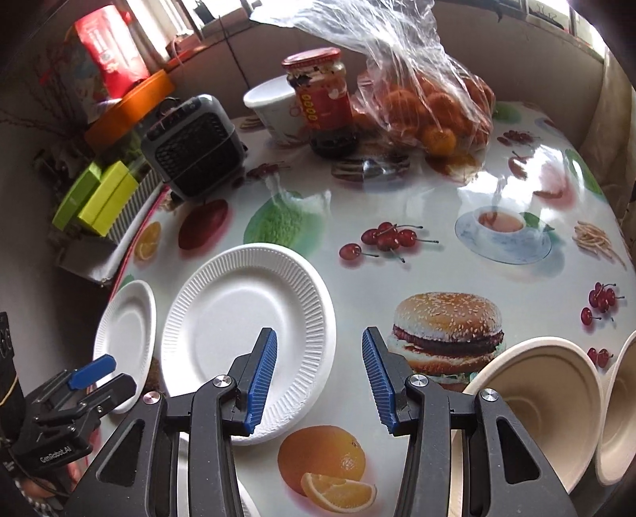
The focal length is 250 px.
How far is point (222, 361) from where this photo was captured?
18.5 cm

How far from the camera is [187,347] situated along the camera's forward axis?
198 mm

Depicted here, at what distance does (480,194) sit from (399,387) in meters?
0.228

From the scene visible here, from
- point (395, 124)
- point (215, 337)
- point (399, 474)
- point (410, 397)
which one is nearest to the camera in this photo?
point (410, 397)

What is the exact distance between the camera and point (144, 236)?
0.330 metres

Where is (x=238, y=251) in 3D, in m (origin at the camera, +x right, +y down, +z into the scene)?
(-0.076, -0.007, 0.227)

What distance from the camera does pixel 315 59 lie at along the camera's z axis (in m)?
0.189

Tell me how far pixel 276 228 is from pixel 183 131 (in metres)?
0.174

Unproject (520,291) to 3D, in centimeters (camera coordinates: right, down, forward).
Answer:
(16.7, 2.5, 15.0)

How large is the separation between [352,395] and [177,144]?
32.1cm

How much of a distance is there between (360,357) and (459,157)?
25.1cm

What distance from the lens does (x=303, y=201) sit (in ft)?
0.861

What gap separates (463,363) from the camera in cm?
14.0

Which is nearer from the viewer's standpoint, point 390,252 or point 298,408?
point 298,408

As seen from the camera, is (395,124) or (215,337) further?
(395,124)

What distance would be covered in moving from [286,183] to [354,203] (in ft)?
0.312

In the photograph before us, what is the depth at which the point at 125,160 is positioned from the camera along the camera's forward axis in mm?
440

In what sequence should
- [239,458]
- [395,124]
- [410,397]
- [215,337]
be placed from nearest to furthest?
[410,397] < [239,458] < [215,337] < [395,124]

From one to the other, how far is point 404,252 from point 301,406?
0.145 m

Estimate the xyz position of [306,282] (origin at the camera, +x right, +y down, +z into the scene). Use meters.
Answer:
(-0.009, 0.018, 0.188)

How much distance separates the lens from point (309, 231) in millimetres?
237

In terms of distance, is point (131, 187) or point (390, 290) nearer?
point (390, 290)

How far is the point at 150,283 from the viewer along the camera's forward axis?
0.270 meters
